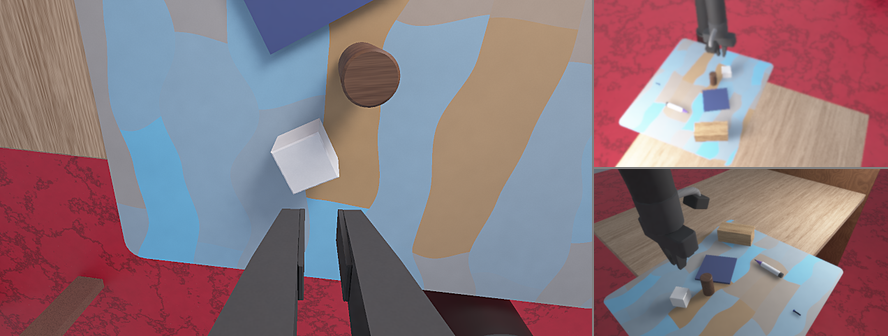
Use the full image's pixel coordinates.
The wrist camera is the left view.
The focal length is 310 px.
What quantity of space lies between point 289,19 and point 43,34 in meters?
0.181

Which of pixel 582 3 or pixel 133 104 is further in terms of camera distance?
pixel 133 104

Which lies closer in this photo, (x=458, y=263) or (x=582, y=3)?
(x=582, y=3)

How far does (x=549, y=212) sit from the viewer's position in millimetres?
248

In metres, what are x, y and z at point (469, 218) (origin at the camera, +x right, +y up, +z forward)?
(0.142, -0.041, 0.257)

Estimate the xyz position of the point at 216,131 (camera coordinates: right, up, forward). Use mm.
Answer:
(-61, 29, 246)

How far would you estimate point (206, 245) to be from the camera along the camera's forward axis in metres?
0.294

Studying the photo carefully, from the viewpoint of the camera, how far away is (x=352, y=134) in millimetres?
237

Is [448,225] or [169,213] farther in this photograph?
[169,213]

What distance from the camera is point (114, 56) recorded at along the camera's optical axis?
229 mm

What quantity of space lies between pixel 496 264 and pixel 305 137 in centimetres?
20.9

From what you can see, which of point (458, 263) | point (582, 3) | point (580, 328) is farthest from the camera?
point (580, 328)

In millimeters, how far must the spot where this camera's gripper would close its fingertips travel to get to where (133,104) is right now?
194

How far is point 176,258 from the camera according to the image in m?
0.305

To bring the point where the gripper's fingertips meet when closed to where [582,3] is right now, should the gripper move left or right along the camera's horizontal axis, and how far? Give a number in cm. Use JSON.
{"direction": "right", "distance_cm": 16.3}

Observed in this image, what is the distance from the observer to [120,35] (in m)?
0.223

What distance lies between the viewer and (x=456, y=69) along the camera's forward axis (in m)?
0.212

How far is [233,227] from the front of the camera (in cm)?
28.3

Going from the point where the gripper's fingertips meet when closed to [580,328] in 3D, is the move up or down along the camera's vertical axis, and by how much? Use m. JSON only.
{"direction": "down", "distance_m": 0.731}

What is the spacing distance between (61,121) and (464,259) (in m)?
0.358

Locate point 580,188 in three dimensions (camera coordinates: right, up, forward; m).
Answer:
(0.216, -0.016, 0.238)

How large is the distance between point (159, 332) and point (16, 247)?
851 mm

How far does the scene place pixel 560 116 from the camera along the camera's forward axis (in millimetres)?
218

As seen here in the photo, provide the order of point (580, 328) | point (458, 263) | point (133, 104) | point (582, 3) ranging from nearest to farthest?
1. point (582, 3)
2. point (133, 104)
3. point (458, 263)
4. point (580, 328)

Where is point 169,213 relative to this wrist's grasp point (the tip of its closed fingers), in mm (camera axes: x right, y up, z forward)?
(-124, -18, 160)

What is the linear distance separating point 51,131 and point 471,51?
1.068ft

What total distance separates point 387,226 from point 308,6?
18.1 centimetres
